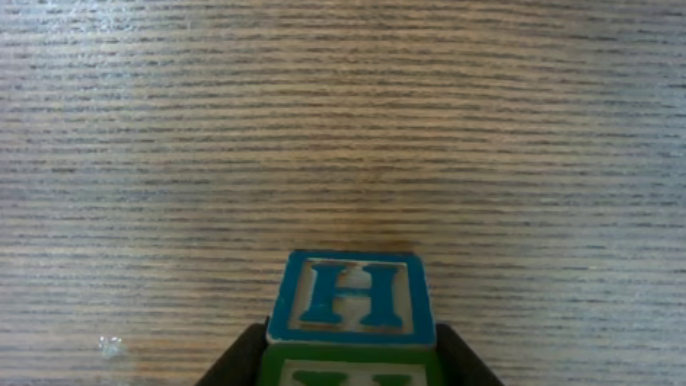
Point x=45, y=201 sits 10.6 centimetres from the camera.
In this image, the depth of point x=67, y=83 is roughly 9.5 centimetres.
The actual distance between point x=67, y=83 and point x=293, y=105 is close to 4.6 centimetres.
